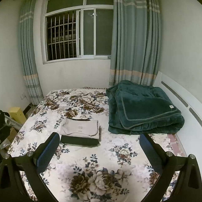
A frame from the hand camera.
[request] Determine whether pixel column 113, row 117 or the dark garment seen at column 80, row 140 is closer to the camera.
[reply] the dark garment seen at column 80, row 140
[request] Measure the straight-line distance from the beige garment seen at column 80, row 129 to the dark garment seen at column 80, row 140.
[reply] about 0.11m
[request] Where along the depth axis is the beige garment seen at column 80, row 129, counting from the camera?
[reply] about 0.80m
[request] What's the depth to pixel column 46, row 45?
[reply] about 1.56m
